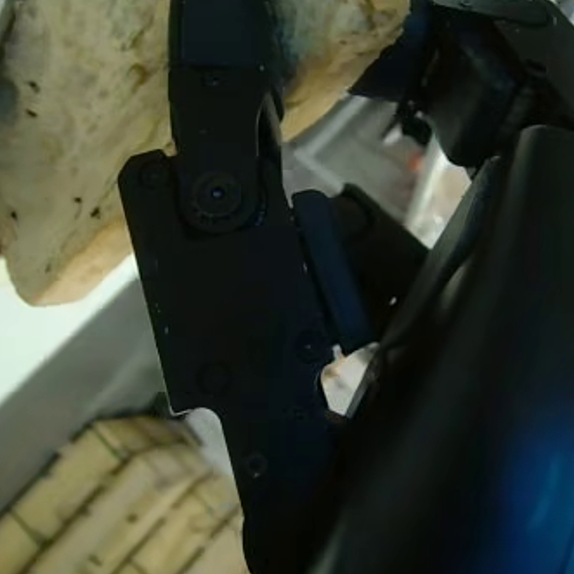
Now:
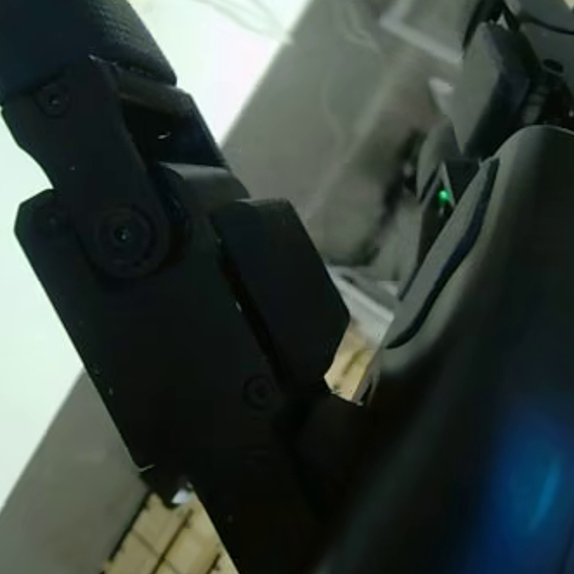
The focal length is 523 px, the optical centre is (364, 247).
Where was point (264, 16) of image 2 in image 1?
hidden
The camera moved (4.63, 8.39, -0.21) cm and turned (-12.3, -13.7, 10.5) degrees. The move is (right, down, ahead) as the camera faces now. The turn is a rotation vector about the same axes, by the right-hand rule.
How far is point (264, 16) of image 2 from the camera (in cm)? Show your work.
Same point in image 1: hidden, so can't triangulate
Estimated depth ≈ 57.0 cm
